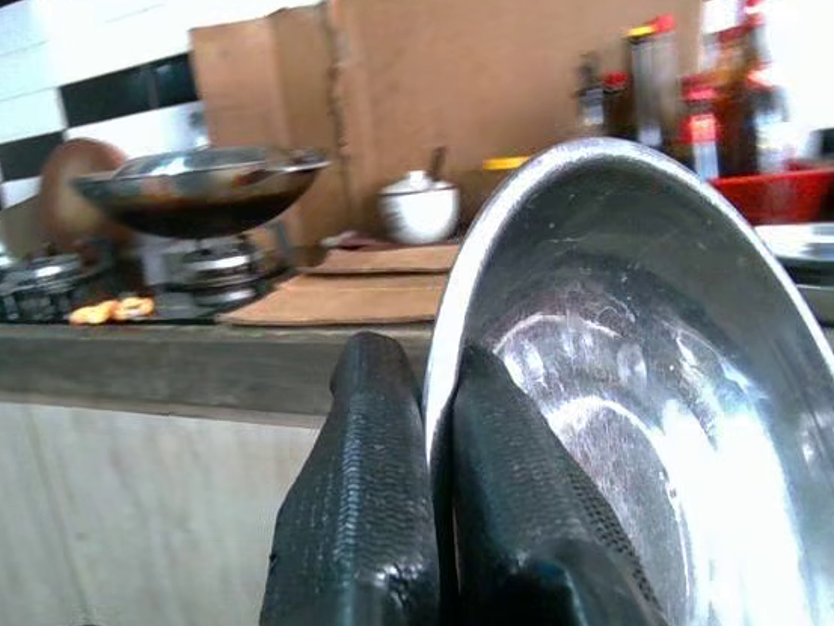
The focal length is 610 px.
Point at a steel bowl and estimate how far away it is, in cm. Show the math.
Pixel: (219, 175)
Edges: (198, 149), (205, 238)
Apparent span = sqrt((205 - 198)^2 + (238 - 149)^2) = 89 px
Real span ≈ 11.8 cm
Distance = focal length * real span / apparent span = 610 * 11.8 / 89 = 80.9 cm
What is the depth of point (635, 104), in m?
0.745
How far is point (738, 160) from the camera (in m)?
0.695
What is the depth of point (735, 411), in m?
0.173
